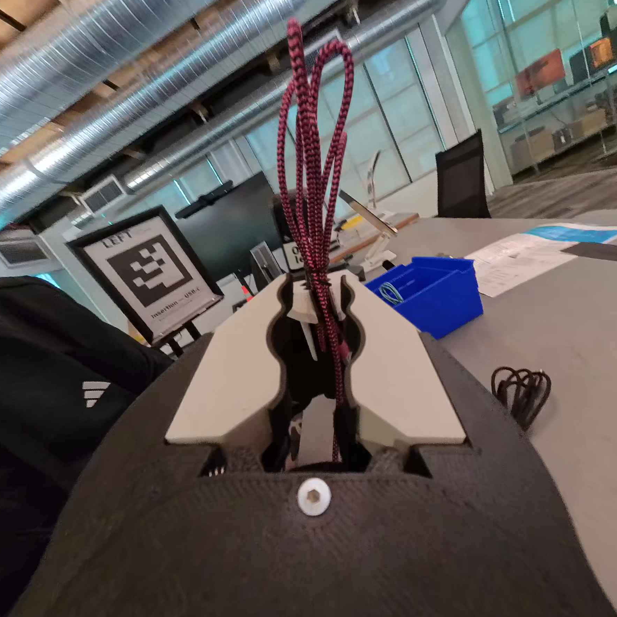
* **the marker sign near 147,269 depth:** 77.7 centimeters
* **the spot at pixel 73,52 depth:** 210.6 centimeters
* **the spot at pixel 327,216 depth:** 14.3 centimeters
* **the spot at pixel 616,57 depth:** 351.2 centimeters
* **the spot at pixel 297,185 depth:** 14.4 centimeters
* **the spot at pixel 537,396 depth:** 30.0 centimeters
